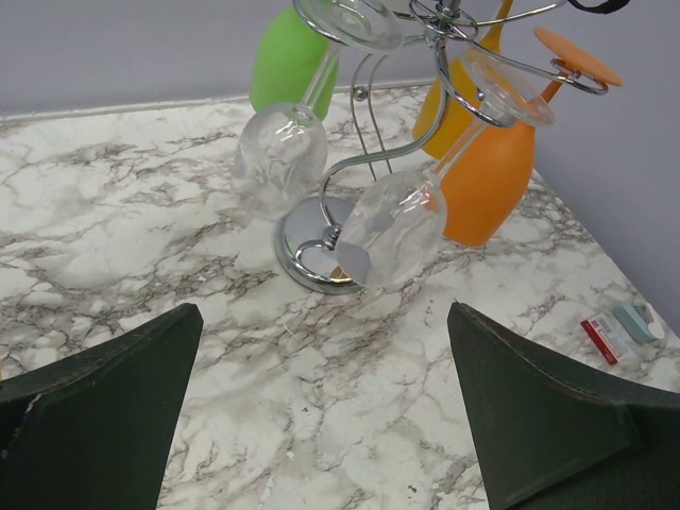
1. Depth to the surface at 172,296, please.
roughly 0.477m
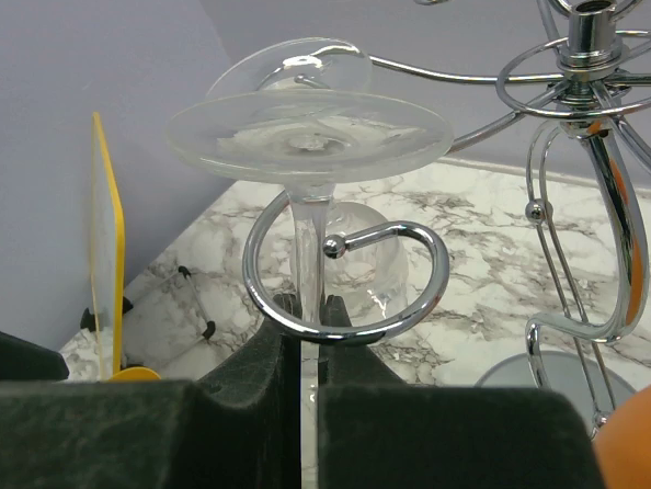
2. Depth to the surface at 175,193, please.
roughly 0.784m
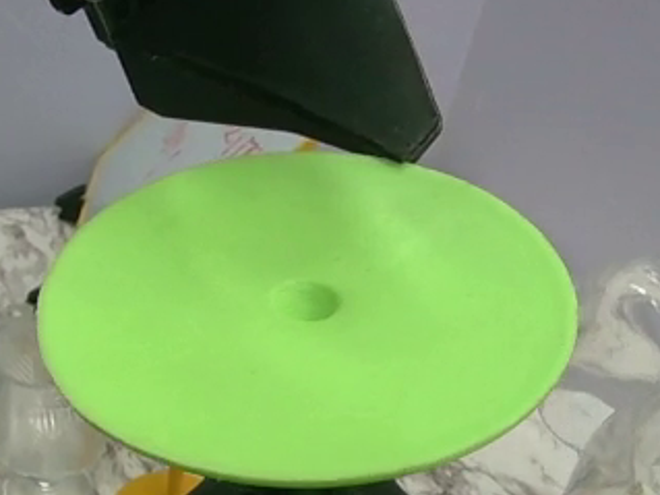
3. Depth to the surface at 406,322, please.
roughly 0.106m
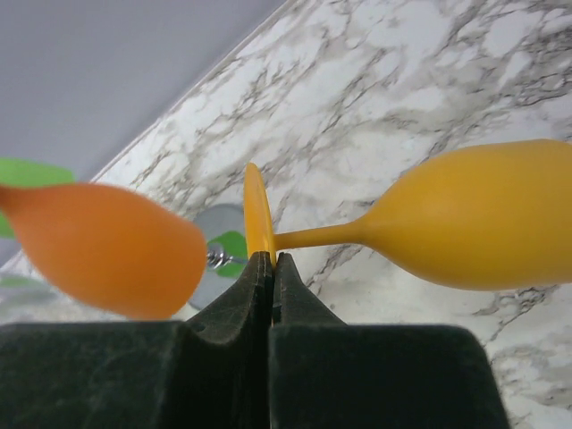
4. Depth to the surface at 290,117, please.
roughly 0.476m
